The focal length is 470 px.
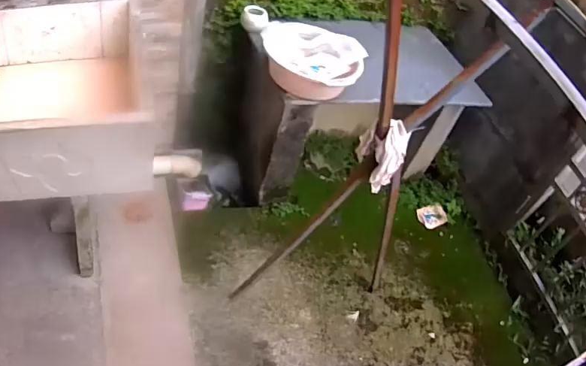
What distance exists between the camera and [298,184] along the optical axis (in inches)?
88.73

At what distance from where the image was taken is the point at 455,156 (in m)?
2.360

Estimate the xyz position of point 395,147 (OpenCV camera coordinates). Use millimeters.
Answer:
(264, -91, 1167)

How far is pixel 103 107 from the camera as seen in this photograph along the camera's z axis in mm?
1436

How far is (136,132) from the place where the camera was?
0.939 metres

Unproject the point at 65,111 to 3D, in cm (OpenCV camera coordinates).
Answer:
(-72.1, -23.9, 135.1)

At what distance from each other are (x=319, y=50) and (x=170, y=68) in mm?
501

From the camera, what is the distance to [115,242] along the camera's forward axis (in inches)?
61.12

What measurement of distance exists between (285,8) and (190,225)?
939 mm

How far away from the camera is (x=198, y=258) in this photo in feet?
5.517

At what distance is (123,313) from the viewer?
1.416 m

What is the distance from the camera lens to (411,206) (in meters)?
2.270

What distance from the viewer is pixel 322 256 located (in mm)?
1950

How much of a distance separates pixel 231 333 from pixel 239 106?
3.579 feet

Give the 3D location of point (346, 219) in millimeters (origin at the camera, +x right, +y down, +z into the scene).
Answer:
(254, 168, 2161)
